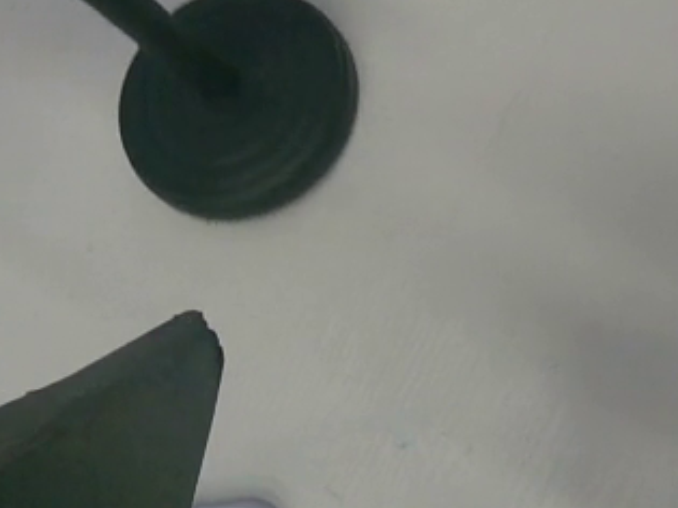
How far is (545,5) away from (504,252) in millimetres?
110

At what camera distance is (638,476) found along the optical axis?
1.005 feet

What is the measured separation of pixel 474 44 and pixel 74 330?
0.768ft

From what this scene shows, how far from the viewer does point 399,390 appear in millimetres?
352

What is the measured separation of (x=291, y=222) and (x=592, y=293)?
0.458 feet

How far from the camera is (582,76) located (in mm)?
340

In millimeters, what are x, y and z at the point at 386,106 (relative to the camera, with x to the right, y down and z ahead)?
(22, -66, 377)

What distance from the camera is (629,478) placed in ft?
1.008

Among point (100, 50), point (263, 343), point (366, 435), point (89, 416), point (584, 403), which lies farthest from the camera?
point (100, 50)

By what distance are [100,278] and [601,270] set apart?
24.0cm

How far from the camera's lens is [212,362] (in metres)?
0.153

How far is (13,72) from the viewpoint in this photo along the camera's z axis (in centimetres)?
47.4

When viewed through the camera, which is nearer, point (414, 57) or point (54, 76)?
point (414, 57)

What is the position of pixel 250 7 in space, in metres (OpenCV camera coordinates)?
(-0.040, -0.114, 0.396)

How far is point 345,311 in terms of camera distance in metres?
0.369

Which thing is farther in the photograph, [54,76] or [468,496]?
[54,76]

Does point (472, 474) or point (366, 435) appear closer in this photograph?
point (472, 474)

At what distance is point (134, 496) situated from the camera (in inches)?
4.66

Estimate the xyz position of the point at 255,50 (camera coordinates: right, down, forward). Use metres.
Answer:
(-0.037, -0.093, 0.390)

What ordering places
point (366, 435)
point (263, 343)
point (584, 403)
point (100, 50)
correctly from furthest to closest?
point (100, 50)
point (263, 343)
point (366, 435)
point (584, 403)

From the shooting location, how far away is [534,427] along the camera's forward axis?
32.6 cm

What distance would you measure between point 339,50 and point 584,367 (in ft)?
0.573

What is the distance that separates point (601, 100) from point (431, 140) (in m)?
0.075
